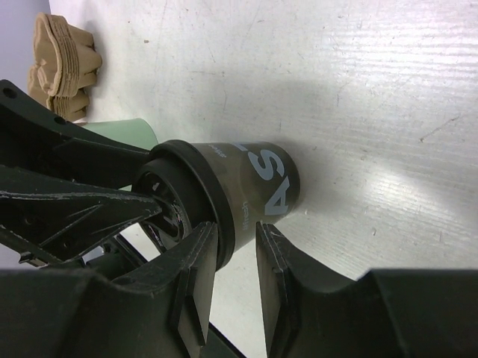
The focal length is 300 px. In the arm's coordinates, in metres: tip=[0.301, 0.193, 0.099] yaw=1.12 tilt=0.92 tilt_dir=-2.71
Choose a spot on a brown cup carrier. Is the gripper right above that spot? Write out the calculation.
Brown cup carrier: at (67, 60)
Spot straight below the gripper: (328, 173)
Gap right in the picture ~ -0.394 m
Gap up in the picture ~ 0.088 m
Picture right, in the arm's axes = (cos(yaw), sin(yaw)) = (cos(1.12), sin(1.12)) = (0.436, 0.900)
Picture up, in the arm's axes = (-sin(yaw), cos(yaw)) = (-0.900, 0.436)
Move = gap right * picture right + gap up * picture up = -0.394 * (0.436, 0.900) + 0.088 * (-0.900, 0.436) = (-0.251, -0.316) m
Goal = tip + move = (0.301, 0.193) + (-0.251, -0.316) = (0.050, -0.123) m
Length of the move = sqrt((-0.251)**2 + (-0.316)**2) = 0.404 m
Lined up (within 0.02 m)? 0.404 >= 0.02, so no
